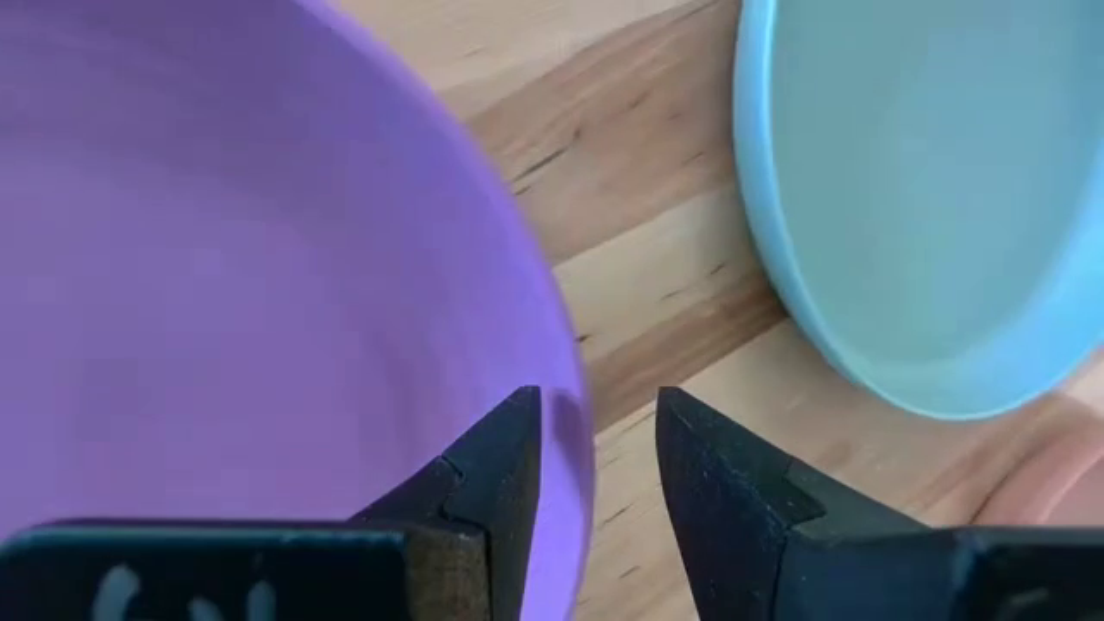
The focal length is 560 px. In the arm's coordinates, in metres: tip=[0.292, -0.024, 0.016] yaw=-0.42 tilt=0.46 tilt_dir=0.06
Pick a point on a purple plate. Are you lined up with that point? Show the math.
Purple plate: at (282, 307)
Spot straight below the gripper: (552, 379)
Gap right in the picture ≈ -0.057 m
Gap up in the picture ≈ 0.020 m
Picture right, in the arm's axes = (cos(yaw), sin(yaw)) = (cos(-0.42), sin(-0.42)) = (0.913, -0.408)
Picture up, in the arm's axes = (-sin(yaw), cos(yaw)) = (0.408, 0.913)
Move = gap right × picture right + gap up × picture up = -0.057 × (0.913, -0.408) + 0.020 × (0.408, 0.913) = (-0.044, 0.042) m
Target = tip + move = (0.292, -0.024) + (-0.044, 0.042) = (0.248, 0.018) m
Length of the move = √((-0.044)² + 0.042²) = 0.061 m
Lined up (within 0.02 m)? 0.061 ≥ 0.02, so no
